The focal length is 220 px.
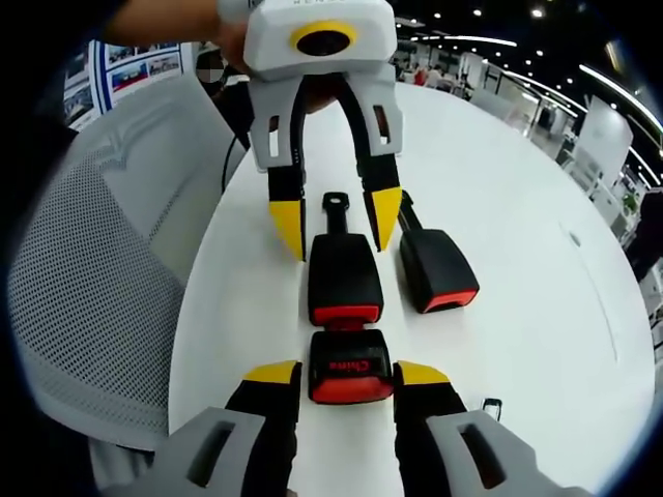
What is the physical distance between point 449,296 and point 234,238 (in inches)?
8.14

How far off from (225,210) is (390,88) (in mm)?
219

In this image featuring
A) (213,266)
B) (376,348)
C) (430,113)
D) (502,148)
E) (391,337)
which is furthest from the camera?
(430,113)

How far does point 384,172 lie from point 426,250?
0.07m

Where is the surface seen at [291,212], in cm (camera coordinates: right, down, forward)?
(-3.1, -3.0, 14.4)

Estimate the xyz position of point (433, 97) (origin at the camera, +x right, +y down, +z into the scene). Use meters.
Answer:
(0.484, -0.811, 0.825)

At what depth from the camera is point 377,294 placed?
0.479 feet

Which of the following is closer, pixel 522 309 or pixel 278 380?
pixel 278 380

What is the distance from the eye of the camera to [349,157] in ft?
1.04

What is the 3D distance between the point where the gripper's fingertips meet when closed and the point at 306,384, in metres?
0.04

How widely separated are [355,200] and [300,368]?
198mm

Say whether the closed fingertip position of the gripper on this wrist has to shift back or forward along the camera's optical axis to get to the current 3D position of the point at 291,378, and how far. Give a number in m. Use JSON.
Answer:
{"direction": "back", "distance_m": 0.042}

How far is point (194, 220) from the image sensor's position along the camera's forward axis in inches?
9.69

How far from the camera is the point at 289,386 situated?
0.08 m

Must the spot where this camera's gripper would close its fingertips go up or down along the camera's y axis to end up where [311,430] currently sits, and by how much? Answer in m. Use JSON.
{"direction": "down", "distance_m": 0.054}

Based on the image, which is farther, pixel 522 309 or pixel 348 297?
pixel 522 309

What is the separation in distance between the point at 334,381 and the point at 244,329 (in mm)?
86

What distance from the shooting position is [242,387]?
0.07m

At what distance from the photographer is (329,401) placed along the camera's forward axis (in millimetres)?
110

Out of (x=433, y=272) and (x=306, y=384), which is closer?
(x=306, y=384)

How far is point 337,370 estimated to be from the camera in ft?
0.37

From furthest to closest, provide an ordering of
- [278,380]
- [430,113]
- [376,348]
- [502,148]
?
[430,113]
[502,148]
[376,348]
[278,380]

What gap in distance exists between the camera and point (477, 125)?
0.58 m

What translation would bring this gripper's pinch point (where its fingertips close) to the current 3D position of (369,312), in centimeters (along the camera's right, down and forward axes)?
(1.7, -2.5, 1.8)

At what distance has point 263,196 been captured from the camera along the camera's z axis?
0.833 feet

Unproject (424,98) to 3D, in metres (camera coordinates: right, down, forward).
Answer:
(0.392, -0.723, 0.757)
